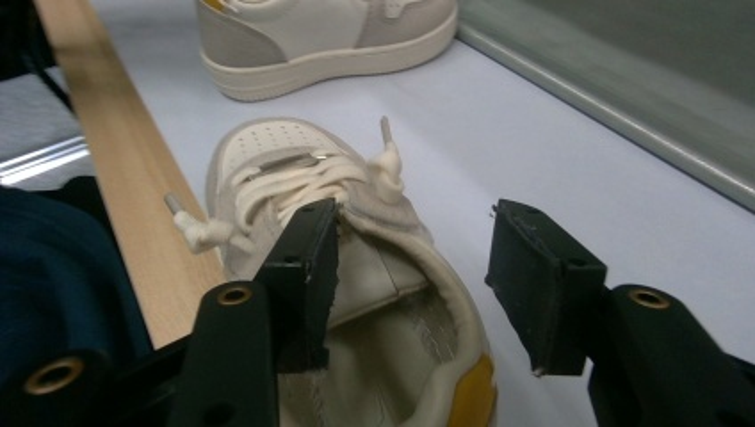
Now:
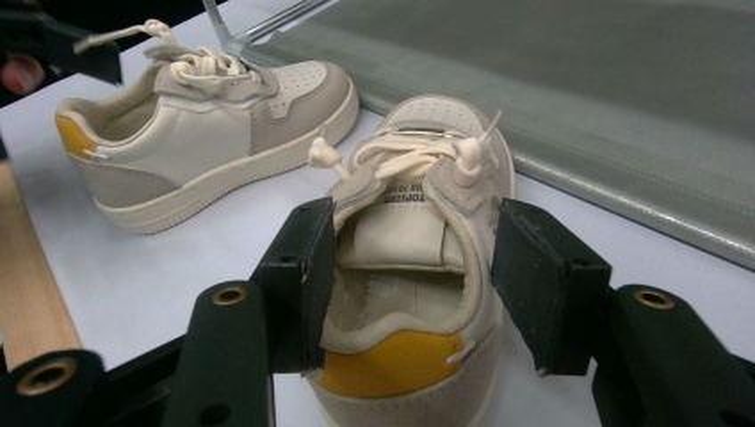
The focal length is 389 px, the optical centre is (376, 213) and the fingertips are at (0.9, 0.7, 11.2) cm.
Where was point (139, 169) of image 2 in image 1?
[261, 32]
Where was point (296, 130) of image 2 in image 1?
[400, 35]
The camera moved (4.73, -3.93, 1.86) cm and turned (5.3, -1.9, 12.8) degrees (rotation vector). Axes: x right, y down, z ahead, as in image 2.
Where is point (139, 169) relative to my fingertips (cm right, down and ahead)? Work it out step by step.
In image 1: (261, 32)
Lens distortion: small
Corrected for the turn = (261, 32) rotated by (-5.3, 1.9, -12.8) degrees = (247, 102)
Shift in x = 247 - 139 = 108 px
Pixels from centre = 247 - 376 = -129 px
Depth = (focal length * move right - pixels from centre * move ahead) / shift = (389 * 4.73 - (-129) * 1.86) / 108 = (1839.97 - (-239.94)) / 108 = 2079.91 / 108 = 19.3 cm
Right of the camera = (x - centre x) * depth / focal length = (139 - 376) * 19.3 / 389 = -11.8 cm
Down from the camera = (y - centre y) * depth / focal length = (169 - 213) * 19.3 / 389 = -2.2 cm
From the fingertips = (right, down, depth) - fingertips = (-11.8, -2.2, 19.3) - (0.9, 0.7, 11.2) = (-12.7, -2.9, 8.1) cm
Would closing now pinch that exact spot? no
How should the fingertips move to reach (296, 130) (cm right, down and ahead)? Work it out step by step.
In image 1: (400, 35)
Lens distortion: small
Corrected for the turn = (400, 35) rotated by (-5.3, 1.9, -12.8) degrees = (377, 74)
Shift in x = 377 - 296 = 81 px
Pixels from centre = 377 - 376 = 1 px
Depth = (focal length * move right - pixels from centre * move ahead) / shift = (389 * 4.73 - 1 * 1.86) / 81 = (1839.97 - 1.86) / 81 = 1838.11 / 81 = 22.7 cm
Right of the camera = (x - centre x) * depth / focal length = (296 - 376) * 22.7 / 389 = -4.7 cm
Down from the camera = (y - centre y) * depth / focal length = (130 - 213) * 22.7 / 389 = -4.8 cm
From the fingertips = (right, down, depth) - fingertips = (-4.7, -4.8, 22.7) - (0.9, 0.7, 11.2) = (-5.6, -5.5, 11.5) cm
Would closing now pinch that exact spot? no
